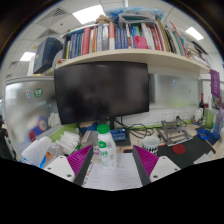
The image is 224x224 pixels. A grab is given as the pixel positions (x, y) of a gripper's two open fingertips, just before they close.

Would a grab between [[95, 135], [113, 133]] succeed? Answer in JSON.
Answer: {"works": true}

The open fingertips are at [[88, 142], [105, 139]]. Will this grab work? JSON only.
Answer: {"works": false, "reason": "misses"}

